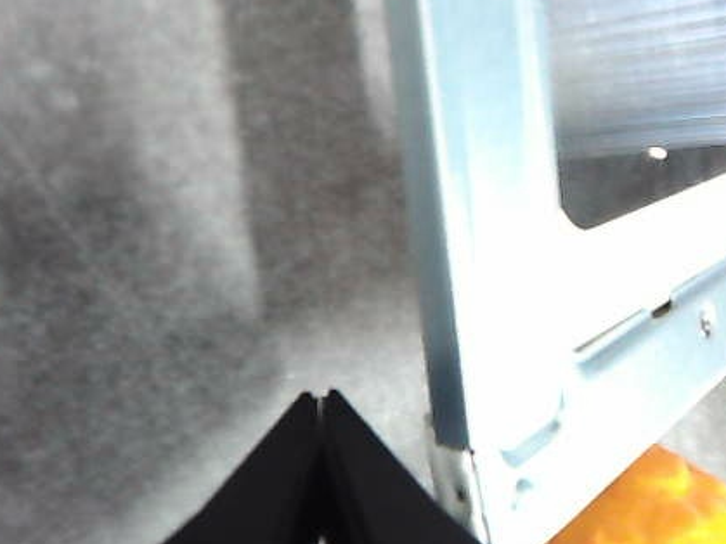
Seen from the camera, point (544, 425) lies at a depth of 4.5 inches.
From the lens, point (151, 181) is about 4.5 inches away.
Point (333, 84) sits 5.6 inches from the camera.
Point (89, 501) sits 4.3 inches from the camera.
The z-distance from the camera to point (390, 338) is 6.2 inches.
